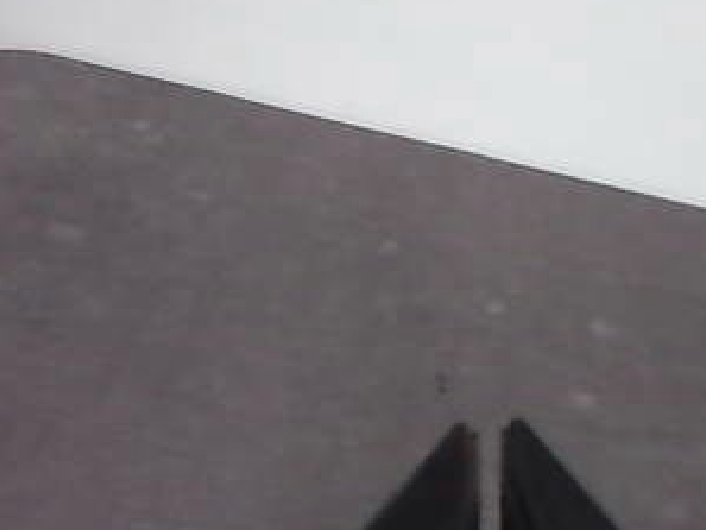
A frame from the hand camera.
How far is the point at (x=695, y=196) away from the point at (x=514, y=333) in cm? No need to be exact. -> around 26 cm
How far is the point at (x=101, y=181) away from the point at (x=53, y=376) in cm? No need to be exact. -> around 17 cm
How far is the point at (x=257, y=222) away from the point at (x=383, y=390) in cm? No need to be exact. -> around 16 cm
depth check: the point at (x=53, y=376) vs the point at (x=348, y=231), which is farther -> the point at (x=348, y=231)
